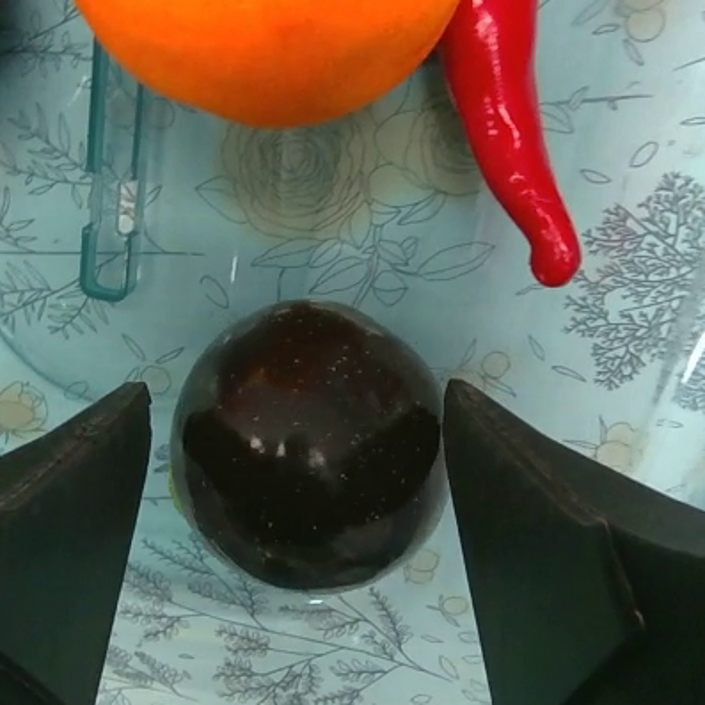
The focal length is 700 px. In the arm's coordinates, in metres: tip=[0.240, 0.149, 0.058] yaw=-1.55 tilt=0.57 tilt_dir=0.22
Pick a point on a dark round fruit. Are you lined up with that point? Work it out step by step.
Dark round fruit: at (308, 460)
Going straight down, the gripper lands at: (296, 399)
Offset right in the picture ≈ 0.005 m
Offset up in the picture ≈ -0.001 m
Picture right, in the arm's axes = (cos(yaw), sin(yaw)) = (cos(-1.55), sin(-1.55)) = (0.021, -1.000)
Picture up, in the arm's axes = (-sin(yaw), cos(yaw)) = (1.000, 0.021)
Move = offset right × picture right + offset up × picture up = 0.005 × (0.021, -1.000) + (-0.001) × (1.000, 0.021) = (-0.001, -0.005) m
Goal = tip + move = (0.240, 0.149) + (-0.001, -0.005) = (0.239, 0.144) m
Distance to move = √((-0.001)² + (-0.005)²) = 0.005 m
Lined up (within 0.02 m)? 0.005 < 0.02, so yes
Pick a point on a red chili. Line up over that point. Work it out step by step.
Red chili: at (489, 36)
Going straight down, the gripper lands at: (296, 399)
Offset right in the picture ≈ 0.037 m
Offset up in the picture ≈ 0.073 m
Picture right, in the arm's axes = (cos(yaw), sin(yaw)) = (cos(-1.55), sin(-1.55)) = (0.021, -1.000)
Picture up, in the arm's axes = (-sin(yaw), cos(yaw)) = (1.000, 0.021)
Move = offset right × picture right + offset up × picture up = 0.037 × (0.021, -1.000) + 0.073 × (1.000, 0.021) = (0.074, -0.035) m
Goal = tip + move = (0.240, 0.149) + (0.074, -0.035) = (0.314, 0.114) m
Distance to move = √(0.074² + (-0.035)²) = 0.082 m
Lined up before the move (within 0.02 m)? 0.082 ≥ 0.02, so no
